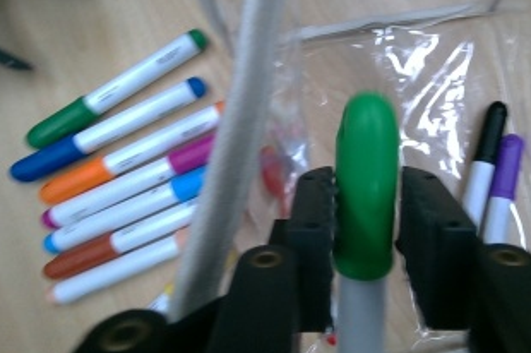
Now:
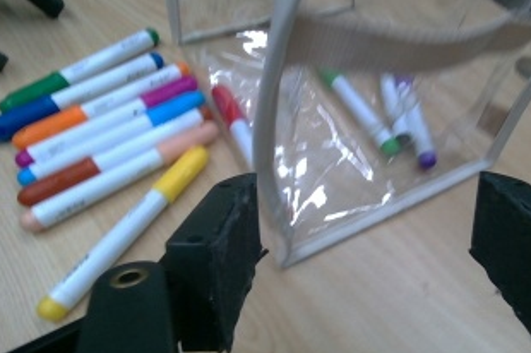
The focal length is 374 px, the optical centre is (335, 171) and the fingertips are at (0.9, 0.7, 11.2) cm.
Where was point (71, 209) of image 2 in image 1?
[90, 291]
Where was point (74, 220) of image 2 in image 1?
[96, 296]
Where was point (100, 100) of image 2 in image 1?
[127, 151]
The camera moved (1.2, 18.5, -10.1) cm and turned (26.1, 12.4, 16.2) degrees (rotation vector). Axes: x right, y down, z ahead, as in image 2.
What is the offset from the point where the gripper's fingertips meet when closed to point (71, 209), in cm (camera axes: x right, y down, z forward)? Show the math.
Match in image 1: (90, 291)
Lens distortion: small
Without the rotation = (90, 291) rotated by (-26.1, -12.4, -16.2) degrees = (-93, 746)
Shift in y = 746 - 209 = 537 px
Pixels from centre = 746 - 171 = 575 px
Depth = (focal length · move down - pixels from centre · move ahead) / shift = (374 · 18.5 - 575 · (-10.1)) / 537 = (6919 - (-5807.5)) / 537 = 12726.5 / 537 = 23.7 cm
Right of the camera ≈ -17.0 cm
Down from the camera ≈ 2.5 cm
Offset = (right, down, depth) - fingertips = (-17.0, 2.5, 23.7) - (0.9, 0.7, 11.2) = (-17.9, 1.8, 12.5) cm
Between the fingers? no
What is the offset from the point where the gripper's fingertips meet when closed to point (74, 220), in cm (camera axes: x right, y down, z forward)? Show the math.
Match in image 1: (96, 296)
Lens distortion: small
Without the rotation = (96, 296) rotated by (-26.1, -12.4, -16.2) degrees = (-81, 752)
Shift in y = 752 - 220 = 532 px
Pixels from centre = 752 - 171 = 581 px
Depth = (focal length · move down - pixels from centre · move ahead) / shift = (374 · 18.5 - 581 · (-10.1)) / 532 = (6919 - (-5868.1)) / 532 = 12787.1 / 532 = 24.0 cm
Right of the camera ≈ -16.9 cm
Down from the camera ≈ 3.2 cm
Offset = (right, down, depth) - fingertips = (-16.9, 3.2, 24.0) - (0.9, 0.7, 11.2) = (-17.8, 2.5, 12.8) cm
Between the fingers? no
